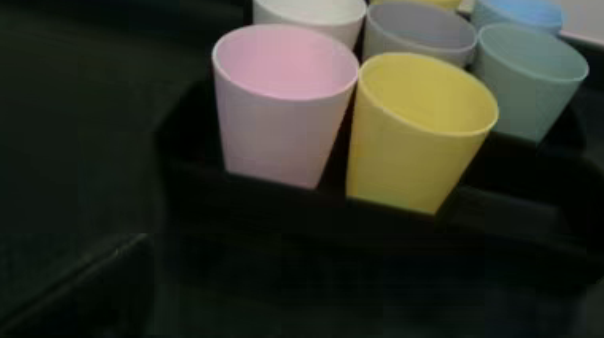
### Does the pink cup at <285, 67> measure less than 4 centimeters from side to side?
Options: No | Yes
No

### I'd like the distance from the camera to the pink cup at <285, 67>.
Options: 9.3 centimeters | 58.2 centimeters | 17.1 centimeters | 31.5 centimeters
31.5 centimeters

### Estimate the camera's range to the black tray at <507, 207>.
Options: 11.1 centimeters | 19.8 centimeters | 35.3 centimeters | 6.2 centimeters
35.3 centimeters

